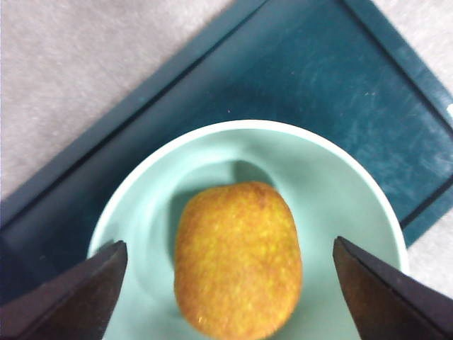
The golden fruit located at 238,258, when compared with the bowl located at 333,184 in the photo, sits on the left.
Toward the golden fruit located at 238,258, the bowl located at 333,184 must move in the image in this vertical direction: down.
